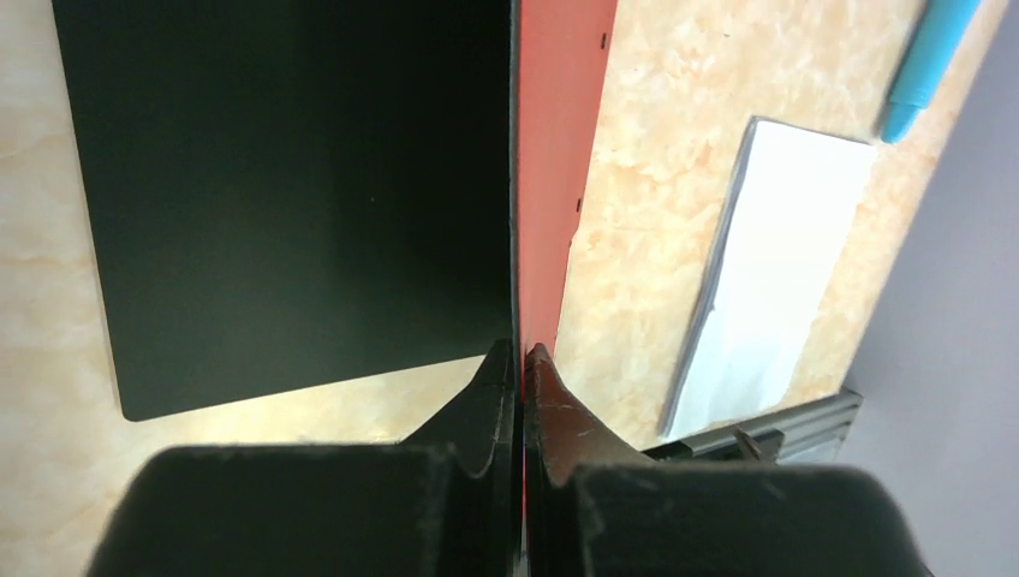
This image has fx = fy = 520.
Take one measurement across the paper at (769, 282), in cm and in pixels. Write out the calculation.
Real size ≈ 30.3 cm
Endpoints: (729, 420), (814, 132)
Size in pixels = sqrt((814 - 729)^2 + (420 - 132)^2) = 300 px
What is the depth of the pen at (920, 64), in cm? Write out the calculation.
Real size ≈ 3.5 cm
Endpoints: (905, 57), (941, 75)
Size in pixels = sqrt((941 - 905)^2 + (75 - 57)^2) = 40 px
Depth = focal length * real size / size in pixels = 520 * 3.5 / 40 = 45.5 cm
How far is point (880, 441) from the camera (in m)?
0.752
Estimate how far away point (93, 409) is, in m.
0.237
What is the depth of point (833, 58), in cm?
43.3
